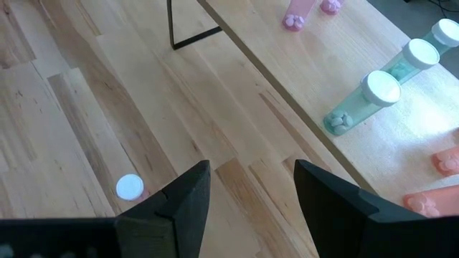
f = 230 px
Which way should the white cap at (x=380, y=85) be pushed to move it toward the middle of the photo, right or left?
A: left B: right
A: left
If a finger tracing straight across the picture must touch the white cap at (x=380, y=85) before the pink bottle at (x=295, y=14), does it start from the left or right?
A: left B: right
B: right
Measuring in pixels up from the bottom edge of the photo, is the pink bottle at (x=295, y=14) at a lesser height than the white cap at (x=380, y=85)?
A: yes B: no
B: no
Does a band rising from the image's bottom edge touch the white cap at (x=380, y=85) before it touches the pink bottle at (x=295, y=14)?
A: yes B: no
A: yes
